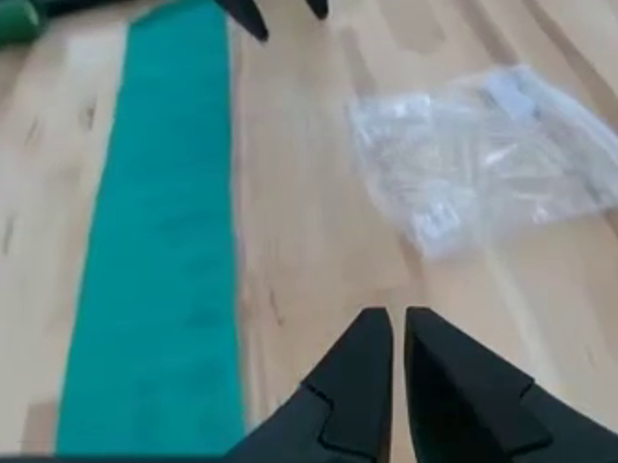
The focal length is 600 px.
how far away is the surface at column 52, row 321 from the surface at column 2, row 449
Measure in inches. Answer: 3.1 in
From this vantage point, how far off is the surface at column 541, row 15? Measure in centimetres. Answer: 49.2 cm
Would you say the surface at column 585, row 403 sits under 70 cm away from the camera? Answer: yes
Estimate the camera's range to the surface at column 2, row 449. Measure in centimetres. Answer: 31.4 cm
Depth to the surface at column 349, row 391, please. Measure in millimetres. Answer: 72 mm
